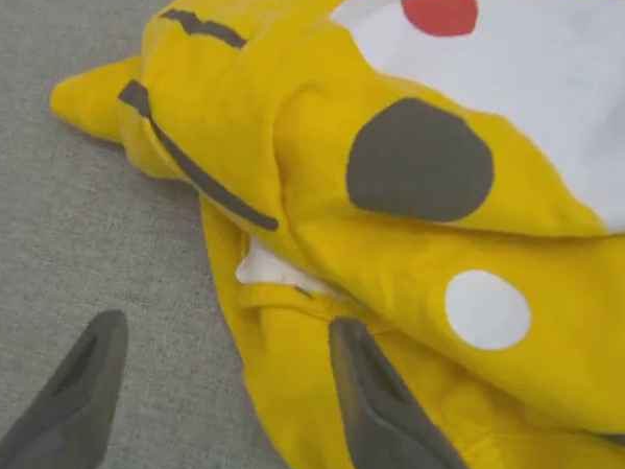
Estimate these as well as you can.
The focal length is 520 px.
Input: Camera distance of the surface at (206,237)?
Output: 148 mm.
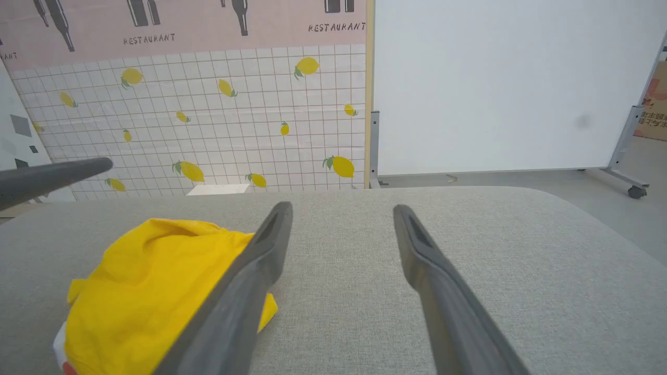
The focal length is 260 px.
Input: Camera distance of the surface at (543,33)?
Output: 900 mm.
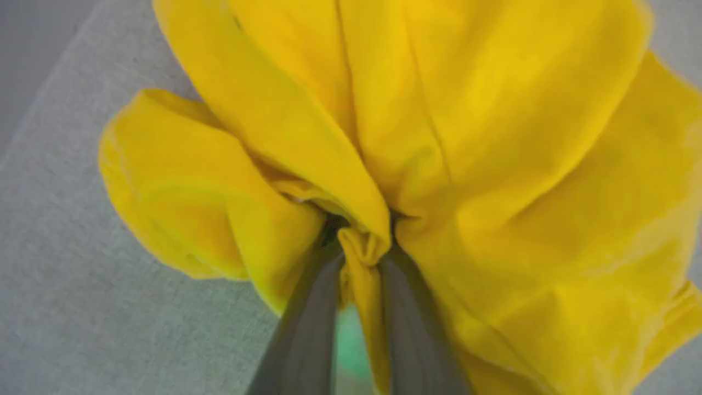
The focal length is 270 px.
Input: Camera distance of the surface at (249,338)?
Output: 115 mm.
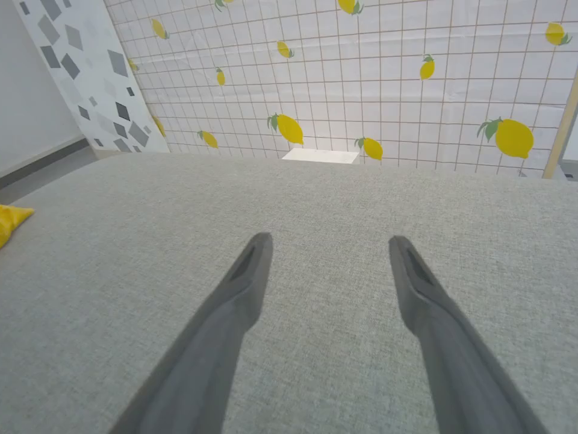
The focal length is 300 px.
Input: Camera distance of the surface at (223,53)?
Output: 872 mm.
